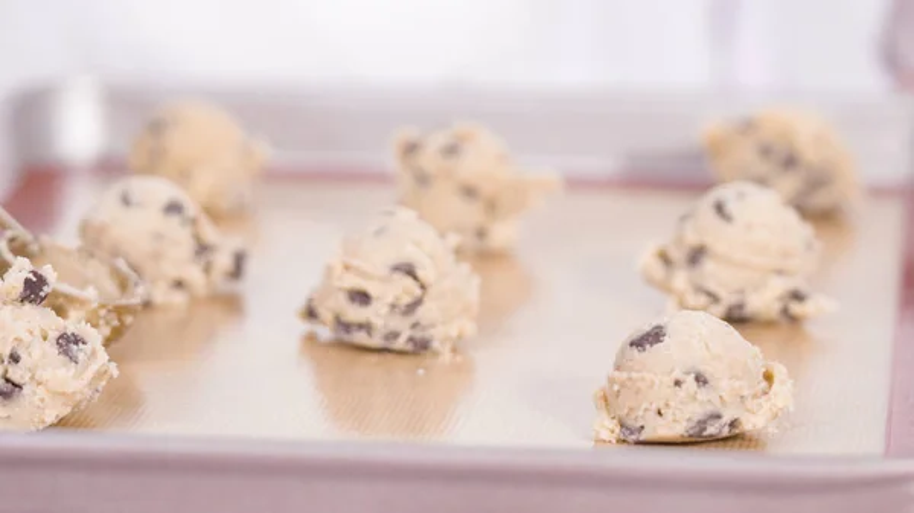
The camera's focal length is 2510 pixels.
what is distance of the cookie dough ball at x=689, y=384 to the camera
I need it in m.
0.599 metres
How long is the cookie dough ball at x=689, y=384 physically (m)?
0.046 metres
